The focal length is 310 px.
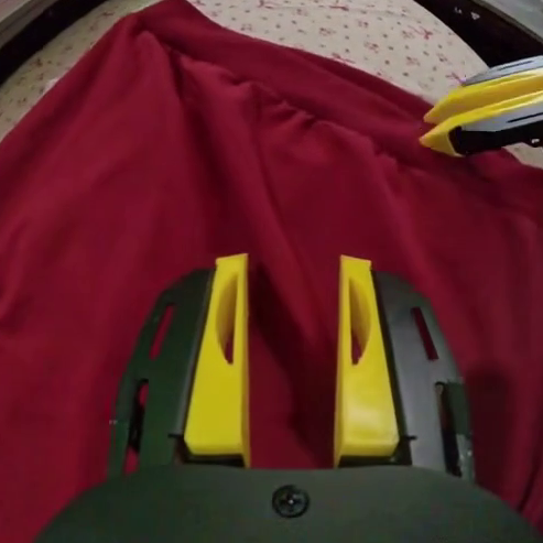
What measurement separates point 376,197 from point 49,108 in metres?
0.36

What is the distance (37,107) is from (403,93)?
414mm

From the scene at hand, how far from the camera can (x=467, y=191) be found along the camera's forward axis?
0.26 metres

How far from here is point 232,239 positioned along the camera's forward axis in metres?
0.24

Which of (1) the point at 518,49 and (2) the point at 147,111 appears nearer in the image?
(2) the point at 147,111

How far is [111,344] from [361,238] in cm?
21.5

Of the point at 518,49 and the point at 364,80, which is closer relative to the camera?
the point at 364,80

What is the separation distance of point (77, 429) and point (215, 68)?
0.37m

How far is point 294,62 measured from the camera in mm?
296

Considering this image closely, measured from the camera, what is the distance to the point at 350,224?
0.810ft

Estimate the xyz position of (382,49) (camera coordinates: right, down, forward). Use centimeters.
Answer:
(14.2, -29.3, 32.7)

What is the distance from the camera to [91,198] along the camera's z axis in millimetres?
253

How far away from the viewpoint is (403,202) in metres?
0.25

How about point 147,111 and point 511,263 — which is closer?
point 511,263

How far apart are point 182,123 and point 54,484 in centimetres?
33.9

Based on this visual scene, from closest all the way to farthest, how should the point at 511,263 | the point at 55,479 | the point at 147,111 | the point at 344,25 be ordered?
the point at 55,479 → the point at 511,263 → the point at 147,111 → the point at 344,25

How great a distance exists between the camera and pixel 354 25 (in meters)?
0.34

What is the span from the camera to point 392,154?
0.27 meters

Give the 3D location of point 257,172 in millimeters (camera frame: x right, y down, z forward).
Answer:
(-13, -82, 248)

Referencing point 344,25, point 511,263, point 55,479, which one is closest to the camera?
point 55,479

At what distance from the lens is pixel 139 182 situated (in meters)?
0.26

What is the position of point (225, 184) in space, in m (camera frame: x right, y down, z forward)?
(-0.040, -0.073, 0.254)

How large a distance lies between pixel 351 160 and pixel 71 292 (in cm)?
26.9
